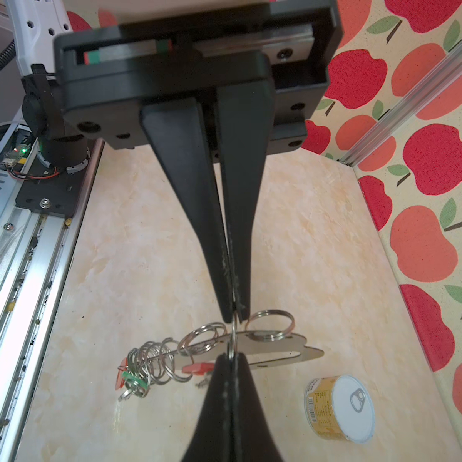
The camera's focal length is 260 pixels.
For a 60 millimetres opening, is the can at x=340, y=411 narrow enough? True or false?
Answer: false
